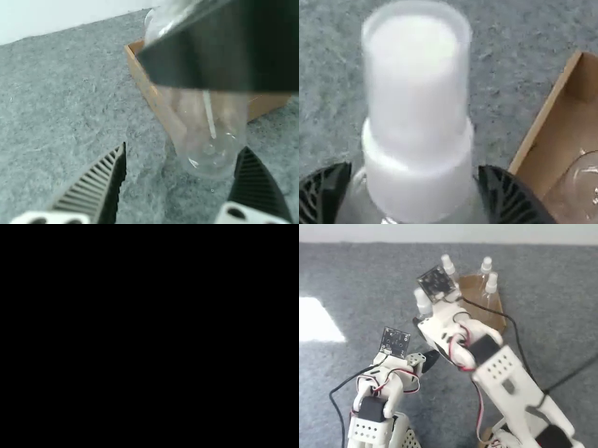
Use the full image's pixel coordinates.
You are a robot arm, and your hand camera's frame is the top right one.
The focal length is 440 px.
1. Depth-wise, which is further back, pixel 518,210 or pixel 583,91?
pixel 583,91
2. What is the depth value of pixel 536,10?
368 mm
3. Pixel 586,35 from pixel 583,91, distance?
56 mm
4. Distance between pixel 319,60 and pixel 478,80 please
123 mm
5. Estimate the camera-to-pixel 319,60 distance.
332 mm
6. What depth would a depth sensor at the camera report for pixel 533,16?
365 mm
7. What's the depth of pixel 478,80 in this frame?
335 mm
